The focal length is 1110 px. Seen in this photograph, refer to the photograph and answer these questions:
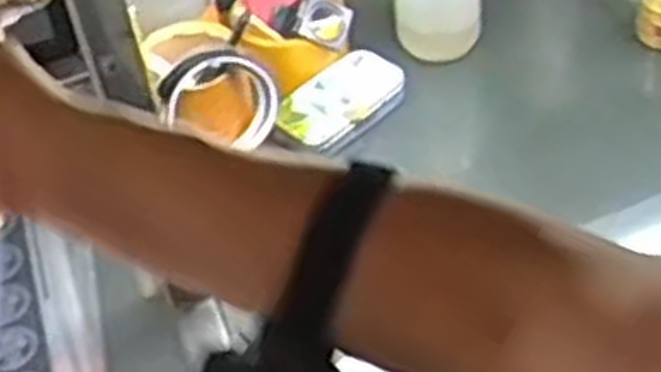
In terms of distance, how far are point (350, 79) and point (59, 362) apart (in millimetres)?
336

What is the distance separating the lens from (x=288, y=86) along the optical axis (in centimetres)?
95.5

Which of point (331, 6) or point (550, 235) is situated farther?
point (331, 6)

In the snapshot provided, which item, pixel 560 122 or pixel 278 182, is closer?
pixel 278 182

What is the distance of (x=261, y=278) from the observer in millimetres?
455

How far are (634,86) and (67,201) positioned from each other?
25.61 inches

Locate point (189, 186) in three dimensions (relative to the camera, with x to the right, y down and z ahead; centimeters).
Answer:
(-5.8, 0.0, 45.7)

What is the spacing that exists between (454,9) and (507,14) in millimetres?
99

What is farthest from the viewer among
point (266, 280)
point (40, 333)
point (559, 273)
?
point (40, 333)

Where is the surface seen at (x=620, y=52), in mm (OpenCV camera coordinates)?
(261, -120, 990)

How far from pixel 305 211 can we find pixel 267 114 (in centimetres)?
40.9

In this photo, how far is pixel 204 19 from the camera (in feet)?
2.989

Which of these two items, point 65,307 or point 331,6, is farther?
point 331,6

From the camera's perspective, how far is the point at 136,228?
460mm

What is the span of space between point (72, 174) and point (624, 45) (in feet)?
2.163

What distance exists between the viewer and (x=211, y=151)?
1.500 ft

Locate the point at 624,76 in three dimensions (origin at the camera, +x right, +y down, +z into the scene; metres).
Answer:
(0.263, -0.098, 0.984)

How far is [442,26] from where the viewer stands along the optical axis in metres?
0.944

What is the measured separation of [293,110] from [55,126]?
0.478 meters

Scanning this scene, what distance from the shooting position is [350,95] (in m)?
0.923

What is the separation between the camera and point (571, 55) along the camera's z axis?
100.1cm

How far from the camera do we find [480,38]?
984 millimetres

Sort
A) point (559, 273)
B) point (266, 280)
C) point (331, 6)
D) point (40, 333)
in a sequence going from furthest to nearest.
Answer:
point (331, 6) → point (40, 333) → point (266, 280) → point (559, 273)
